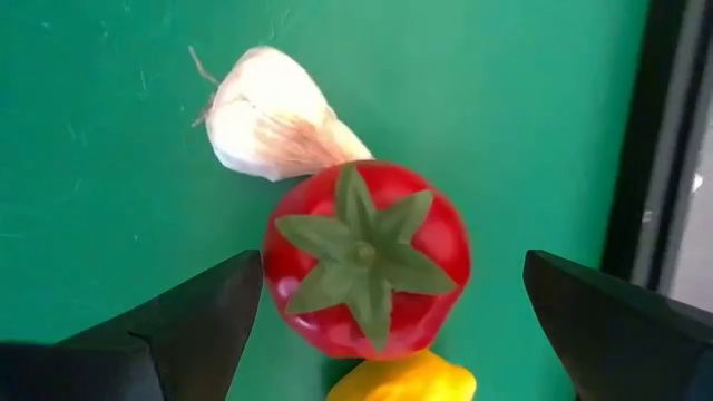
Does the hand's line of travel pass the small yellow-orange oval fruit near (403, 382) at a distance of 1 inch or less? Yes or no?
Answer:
no
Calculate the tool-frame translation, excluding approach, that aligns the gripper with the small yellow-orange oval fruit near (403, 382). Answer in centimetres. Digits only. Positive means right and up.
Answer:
(0.7, -5.5)
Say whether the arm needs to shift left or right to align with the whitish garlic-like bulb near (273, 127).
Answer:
left
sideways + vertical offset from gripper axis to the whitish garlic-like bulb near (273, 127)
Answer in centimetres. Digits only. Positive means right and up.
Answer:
(-3.7, 3.8)
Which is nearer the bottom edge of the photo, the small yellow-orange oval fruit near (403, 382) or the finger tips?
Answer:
the small yellow-orange oval fruit near (403, 382)
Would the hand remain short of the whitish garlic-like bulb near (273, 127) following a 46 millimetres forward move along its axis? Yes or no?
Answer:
no
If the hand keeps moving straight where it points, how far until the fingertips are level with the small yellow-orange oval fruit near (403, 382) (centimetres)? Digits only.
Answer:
0.7
